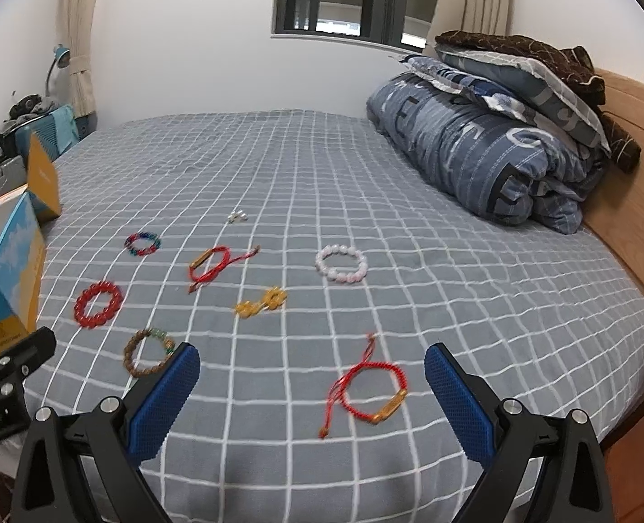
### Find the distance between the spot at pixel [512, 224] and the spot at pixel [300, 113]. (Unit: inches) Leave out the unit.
37.7

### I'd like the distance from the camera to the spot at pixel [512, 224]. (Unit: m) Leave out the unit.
0.533

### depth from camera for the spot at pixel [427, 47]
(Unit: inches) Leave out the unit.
35.5

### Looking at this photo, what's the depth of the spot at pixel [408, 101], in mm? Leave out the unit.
772

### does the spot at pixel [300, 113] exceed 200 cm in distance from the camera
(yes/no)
no

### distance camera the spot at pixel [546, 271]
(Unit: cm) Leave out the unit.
38.3

